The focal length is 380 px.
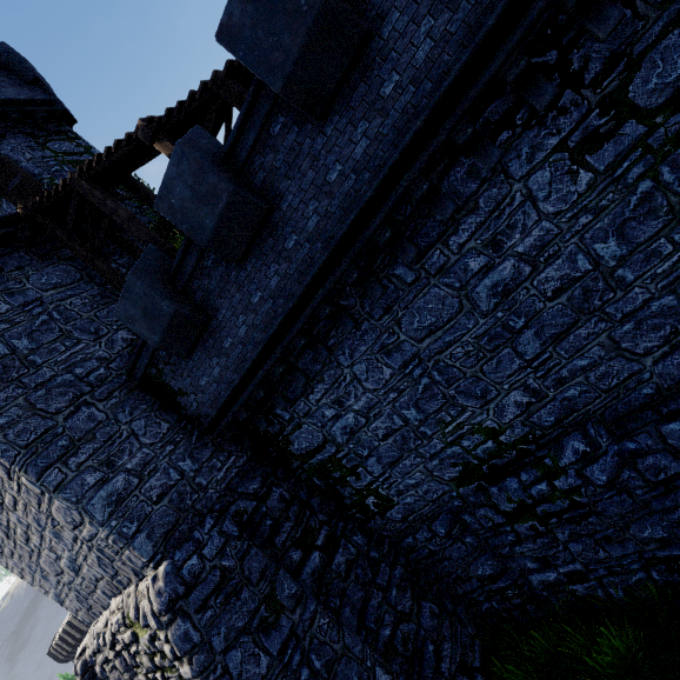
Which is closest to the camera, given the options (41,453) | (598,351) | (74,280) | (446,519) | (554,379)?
(598,351)

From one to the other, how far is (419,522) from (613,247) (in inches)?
319

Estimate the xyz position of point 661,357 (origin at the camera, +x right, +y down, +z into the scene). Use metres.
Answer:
(5.68, 0.29, 6.42)

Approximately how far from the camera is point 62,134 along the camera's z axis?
14.7 metres

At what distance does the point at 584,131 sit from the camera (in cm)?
530

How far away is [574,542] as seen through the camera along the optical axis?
8022mm

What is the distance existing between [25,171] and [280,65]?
12.1 meters

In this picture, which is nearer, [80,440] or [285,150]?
[285,150]

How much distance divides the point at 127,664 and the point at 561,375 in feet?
45.2

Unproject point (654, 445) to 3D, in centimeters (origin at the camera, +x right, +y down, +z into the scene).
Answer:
(574, 191, 670)

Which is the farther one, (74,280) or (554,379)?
(74,280)

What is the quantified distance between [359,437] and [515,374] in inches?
159

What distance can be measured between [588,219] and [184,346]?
27.2 ft

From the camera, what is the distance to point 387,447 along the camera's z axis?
9.36 m

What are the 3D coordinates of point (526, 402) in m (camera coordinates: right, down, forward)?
(3.85, 1.28, 7.64)

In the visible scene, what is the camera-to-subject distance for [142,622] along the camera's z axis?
8.97 metres

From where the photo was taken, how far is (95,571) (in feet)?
33.7

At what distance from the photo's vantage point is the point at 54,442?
28.4 feet

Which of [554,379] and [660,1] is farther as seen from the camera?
[554,379]

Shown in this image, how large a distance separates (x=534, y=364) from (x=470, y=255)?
99.2 inches

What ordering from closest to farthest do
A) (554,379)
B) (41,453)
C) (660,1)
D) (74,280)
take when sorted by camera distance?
(660,1) → (554,379) → (41,453) → (74,280)

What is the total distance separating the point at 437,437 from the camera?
28.7 feet

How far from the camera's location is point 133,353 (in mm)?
10851
